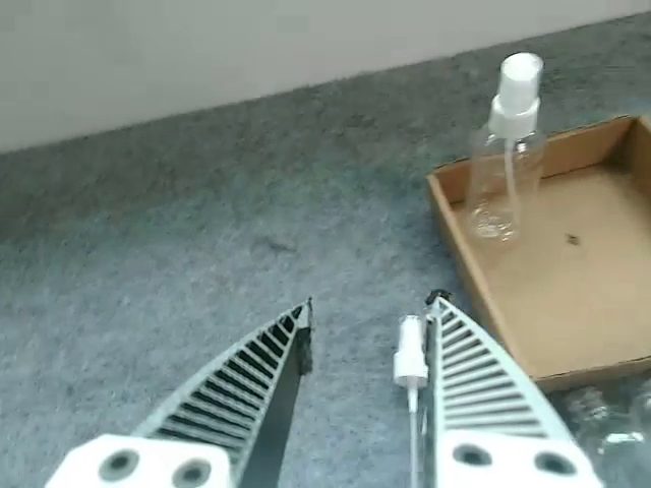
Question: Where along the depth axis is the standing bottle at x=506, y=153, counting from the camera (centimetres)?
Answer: Looks like 25.6 centimetres.

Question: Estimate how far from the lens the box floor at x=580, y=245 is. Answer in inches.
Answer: Somewhere near 12.3 inches.

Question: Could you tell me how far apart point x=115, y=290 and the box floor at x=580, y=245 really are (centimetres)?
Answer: Somewhere around 34.8 centimetres.

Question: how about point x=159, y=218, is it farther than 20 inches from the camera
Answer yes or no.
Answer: no

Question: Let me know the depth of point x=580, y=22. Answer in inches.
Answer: About 17.1 inches from the camera.

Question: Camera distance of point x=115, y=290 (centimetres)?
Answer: About 37.0 centimetres.

